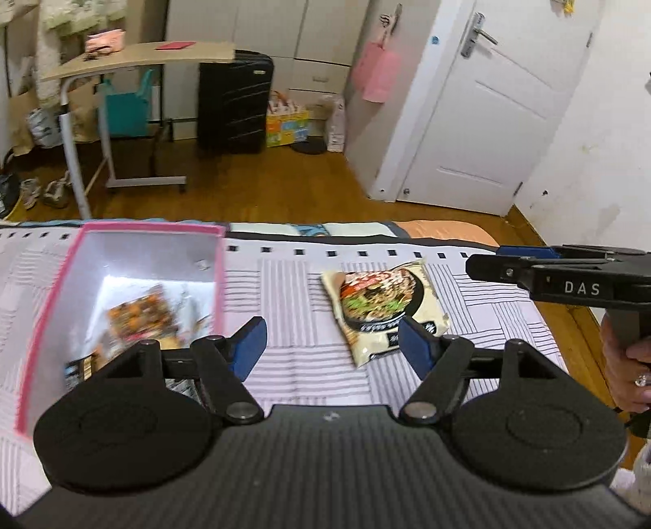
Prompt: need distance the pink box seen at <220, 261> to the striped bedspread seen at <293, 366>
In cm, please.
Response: ~15.5 cm

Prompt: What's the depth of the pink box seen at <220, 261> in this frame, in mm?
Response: ~321 mm

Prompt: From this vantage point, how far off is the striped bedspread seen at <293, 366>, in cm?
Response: ~35.3 cm

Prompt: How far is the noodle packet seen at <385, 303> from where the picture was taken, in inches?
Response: ~16.0 in

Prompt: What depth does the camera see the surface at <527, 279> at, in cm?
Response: ~15.4 cm

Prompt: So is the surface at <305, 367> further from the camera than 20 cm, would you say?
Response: Yes

